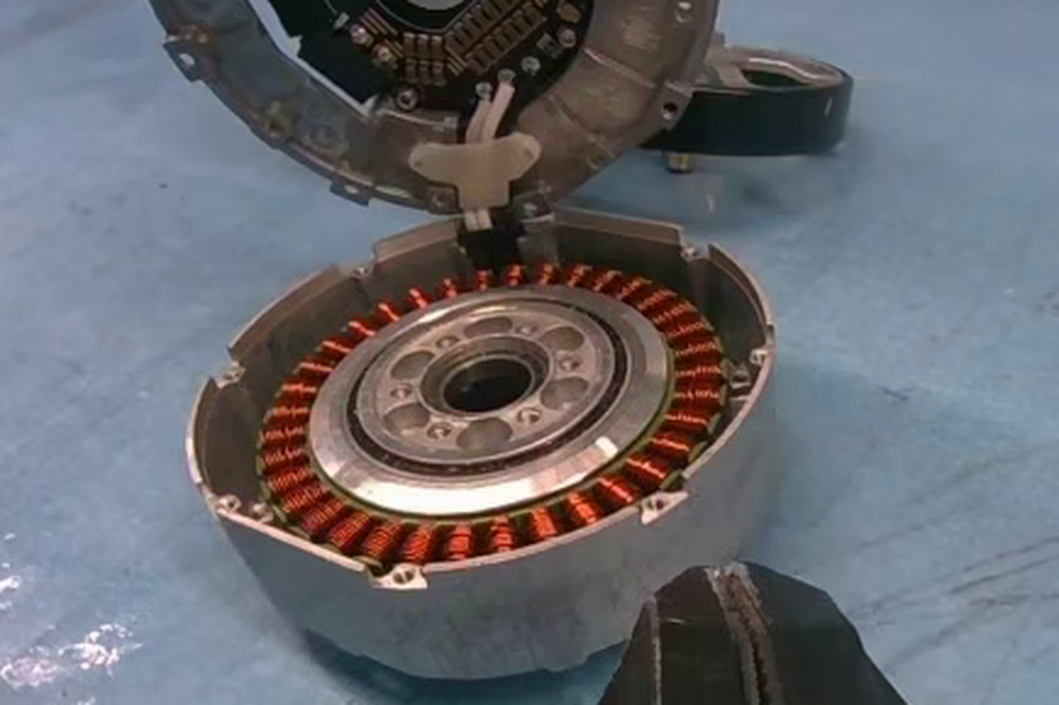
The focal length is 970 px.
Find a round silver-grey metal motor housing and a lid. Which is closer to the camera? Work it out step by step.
Round silver-grey metal motor housing: pixel (538, 608), depth: about 13.5 cm
Lid: pixel (452, 59), depth: about 17.4 cm
Comparison: 13.5 < 17.4
Closer: round silver-grey metal motor housing
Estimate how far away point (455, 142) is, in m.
0.184
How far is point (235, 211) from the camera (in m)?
0.285
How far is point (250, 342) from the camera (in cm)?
17.6
